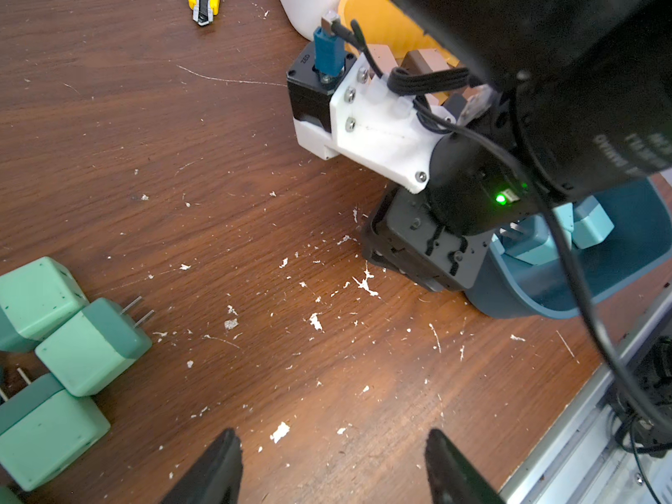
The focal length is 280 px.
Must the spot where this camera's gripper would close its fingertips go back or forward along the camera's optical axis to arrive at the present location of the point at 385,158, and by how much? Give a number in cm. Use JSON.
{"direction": "forward", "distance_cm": 7.1}

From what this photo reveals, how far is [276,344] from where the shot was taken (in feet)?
0.733

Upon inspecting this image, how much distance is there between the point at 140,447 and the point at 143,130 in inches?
9.44

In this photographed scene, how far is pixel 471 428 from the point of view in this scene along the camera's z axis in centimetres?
24.1

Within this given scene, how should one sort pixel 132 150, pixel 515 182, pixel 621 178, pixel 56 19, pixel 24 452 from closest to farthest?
pixel 621 178, pixel 515 182, pixel 24 452, pixel 132 150, pixel 56 19

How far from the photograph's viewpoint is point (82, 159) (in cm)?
23.3

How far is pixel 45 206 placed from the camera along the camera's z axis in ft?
0.702

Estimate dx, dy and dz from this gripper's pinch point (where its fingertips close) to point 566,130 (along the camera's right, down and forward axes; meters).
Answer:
(0.080, -0.095, 0.009)

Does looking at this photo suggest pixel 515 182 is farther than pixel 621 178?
Yes

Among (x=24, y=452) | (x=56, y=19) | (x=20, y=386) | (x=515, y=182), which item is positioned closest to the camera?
(x=515, y=182)

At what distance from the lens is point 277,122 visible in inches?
11.70

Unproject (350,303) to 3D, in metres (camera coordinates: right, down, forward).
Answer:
(0.013, 0.044, 0.252)

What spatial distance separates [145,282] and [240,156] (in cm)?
13.4

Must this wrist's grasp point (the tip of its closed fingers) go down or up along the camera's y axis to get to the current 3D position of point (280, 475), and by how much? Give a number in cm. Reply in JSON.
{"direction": "down", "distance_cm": 9.3}

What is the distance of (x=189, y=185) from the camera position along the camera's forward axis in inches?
9.85

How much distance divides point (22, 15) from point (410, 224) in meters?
0.384

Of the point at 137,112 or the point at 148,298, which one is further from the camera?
the point at 137,112

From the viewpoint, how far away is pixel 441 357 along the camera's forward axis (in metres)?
0.257

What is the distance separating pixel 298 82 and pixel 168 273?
0.536 feet

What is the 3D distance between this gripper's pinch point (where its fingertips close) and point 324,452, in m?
0.142

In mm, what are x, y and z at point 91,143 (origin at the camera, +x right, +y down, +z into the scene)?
(-205, -85, 240)

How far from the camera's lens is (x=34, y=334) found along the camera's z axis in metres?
0.167

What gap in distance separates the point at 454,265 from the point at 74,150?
306 millimetres

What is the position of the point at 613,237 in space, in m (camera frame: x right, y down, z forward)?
(0.315, -0.015, 0.331)

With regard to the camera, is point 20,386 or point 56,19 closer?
point 20,386

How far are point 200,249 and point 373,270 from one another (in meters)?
0.153

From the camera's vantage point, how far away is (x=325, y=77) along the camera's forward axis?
15.8cm
